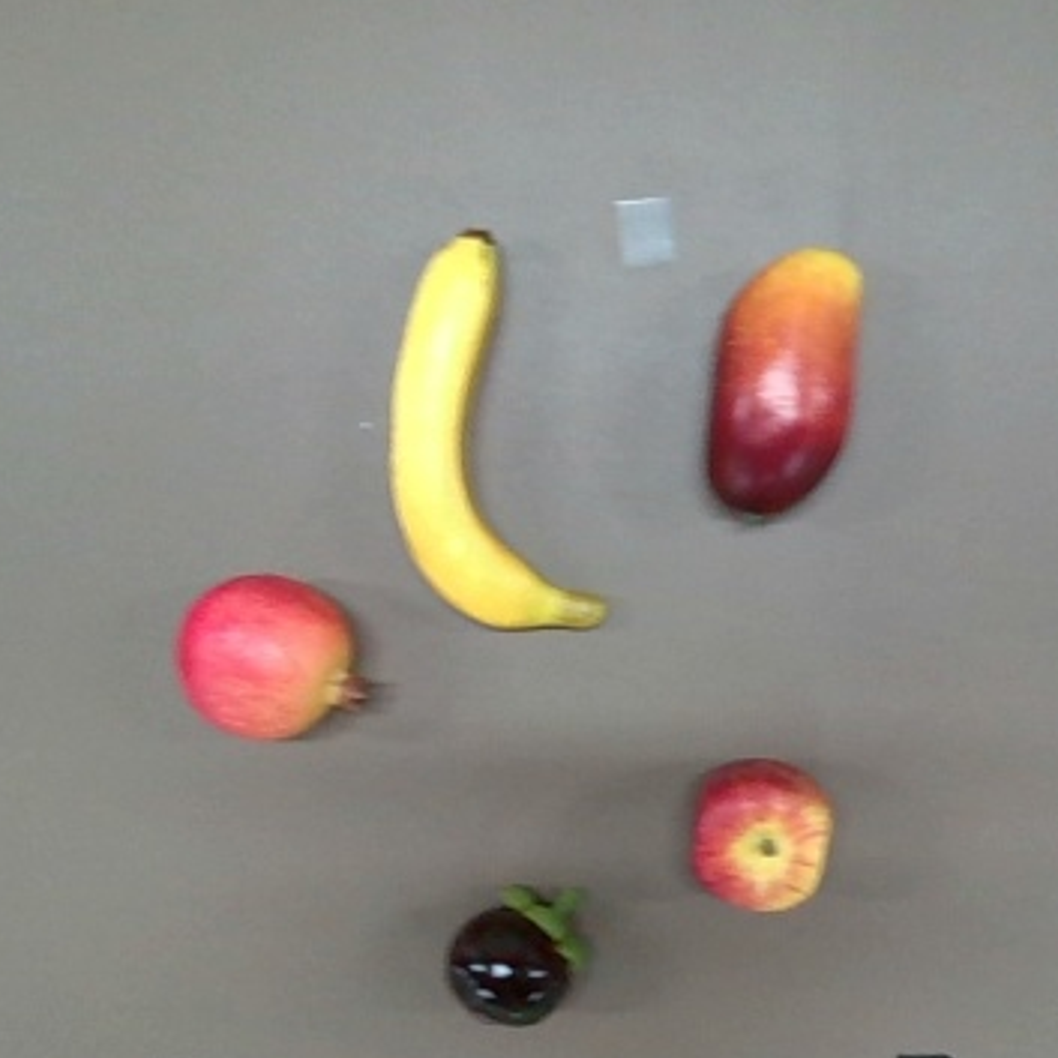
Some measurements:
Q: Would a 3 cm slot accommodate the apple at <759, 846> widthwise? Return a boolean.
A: false
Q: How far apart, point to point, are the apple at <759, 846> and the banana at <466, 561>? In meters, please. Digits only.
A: 0.188
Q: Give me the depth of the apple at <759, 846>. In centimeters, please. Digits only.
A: 52.5
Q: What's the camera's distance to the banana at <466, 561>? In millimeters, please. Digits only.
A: 542
